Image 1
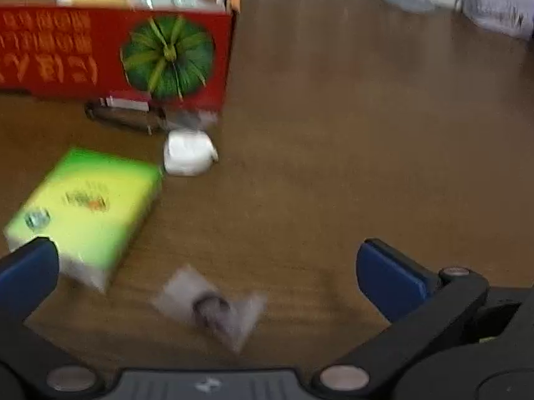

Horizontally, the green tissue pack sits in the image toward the left.
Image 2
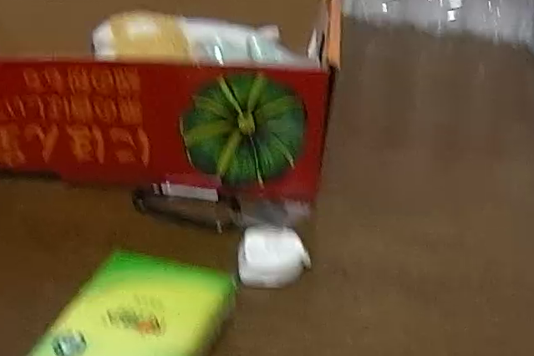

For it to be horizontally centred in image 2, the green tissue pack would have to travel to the right.
